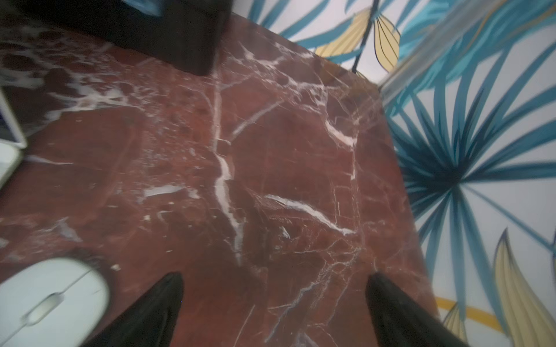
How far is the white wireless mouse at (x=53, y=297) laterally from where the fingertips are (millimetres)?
left by 146 millimetres
